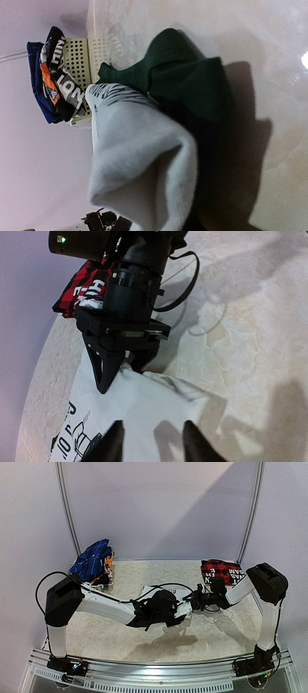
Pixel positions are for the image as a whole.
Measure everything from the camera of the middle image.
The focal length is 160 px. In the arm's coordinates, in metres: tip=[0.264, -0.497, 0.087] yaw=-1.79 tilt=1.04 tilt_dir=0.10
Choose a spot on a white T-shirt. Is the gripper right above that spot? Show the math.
White T-shirt: pixel (139, 413)
Where the gripper would land: (182, 428)
Offset right in the picture ≈ -0.041 m
Offset up in the picture ≈ 0.015 m
Picture right, in the arm's axes = (cos(yaw), sin(yaw)) = (cos(-1.79), sin(-1.79)) = (-0.217, -0.976)
Picture up, in the arm's axes = (-sin(yaw), cos(yaw)) = (0.976, -0.217)
Move = offset right * picture right + offset up * picture up = -0.041 * (-0.217, -0.976) + 0.015 * (0.976, -0.217) = (0.024, 0.037) m
New position = tip + move = (0.264, -0.497) + (0.024, 0.037) = (0.288, -0.460) m
Length of the move = sqrt(0.024^2 + 0.037^2) = 0.044 m
Lined up (within 0.02 m)? 0.044 >= 0.02, so no
